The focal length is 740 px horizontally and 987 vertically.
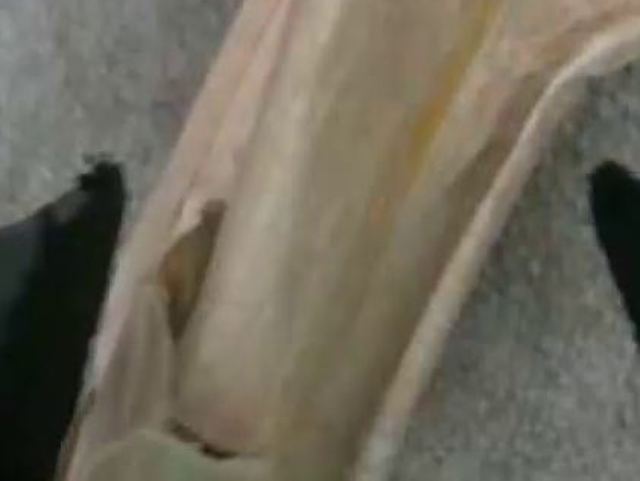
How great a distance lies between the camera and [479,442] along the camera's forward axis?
0.15 meters

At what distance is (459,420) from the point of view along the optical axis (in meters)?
0.15

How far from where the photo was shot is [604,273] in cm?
14.8

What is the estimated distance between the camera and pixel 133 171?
5.99 inches

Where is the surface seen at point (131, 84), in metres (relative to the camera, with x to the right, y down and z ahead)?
(-0.039, -0.024, 0.152)

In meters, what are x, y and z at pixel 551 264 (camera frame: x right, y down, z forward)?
(0.046, 0.003, 0.148)

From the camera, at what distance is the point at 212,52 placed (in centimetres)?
15.0

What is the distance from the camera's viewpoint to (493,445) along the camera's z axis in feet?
0.50

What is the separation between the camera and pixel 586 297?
5.83 inches

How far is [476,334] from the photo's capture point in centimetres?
15.0

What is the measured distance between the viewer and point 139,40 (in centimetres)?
15.1
